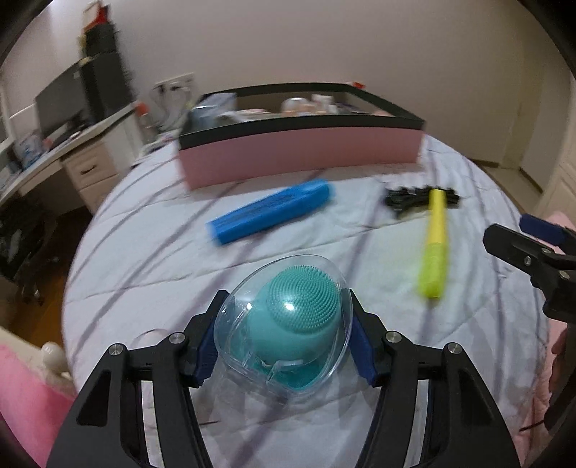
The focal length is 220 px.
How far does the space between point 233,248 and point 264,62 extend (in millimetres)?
1319

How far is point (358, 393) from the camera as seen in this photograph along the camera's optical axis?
0.271 feet

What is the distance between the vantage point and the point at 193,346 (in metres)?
0.072

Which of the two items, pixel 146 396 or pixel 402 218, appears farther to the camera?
pixel 402 218

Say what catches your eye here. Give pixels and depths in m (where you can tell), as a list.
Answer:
- clear-cased teal scrubber (288, 324)
- pink box (299, 158): 0.210 m

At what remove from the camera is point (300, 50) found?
95.7cm

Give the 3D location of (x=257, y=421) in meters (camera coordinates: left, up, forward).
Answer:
(0.012, -0.085, 0.076)

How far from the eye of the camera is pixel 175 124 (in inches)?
44.71

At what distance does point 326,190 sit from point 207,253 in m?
0.104

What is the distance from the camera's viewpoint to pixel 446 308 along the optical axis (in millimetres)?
107

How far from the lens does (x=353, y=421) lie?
0.238 ft

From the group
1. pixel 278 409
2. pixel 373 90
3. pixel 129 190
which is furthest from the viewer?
pixel 373 90

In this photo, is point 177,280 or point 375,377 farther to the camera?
point 177,280

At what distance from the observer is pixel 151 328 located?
0.352ft

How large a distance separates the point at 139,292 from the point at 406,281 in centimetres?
17.7

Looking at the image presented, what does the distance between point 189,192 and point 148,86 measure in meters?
1.325

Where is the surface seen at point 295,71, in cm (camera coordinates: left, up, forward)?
(-7.8, 98.7, 105.8)

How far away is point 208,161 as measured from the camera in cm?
19.1
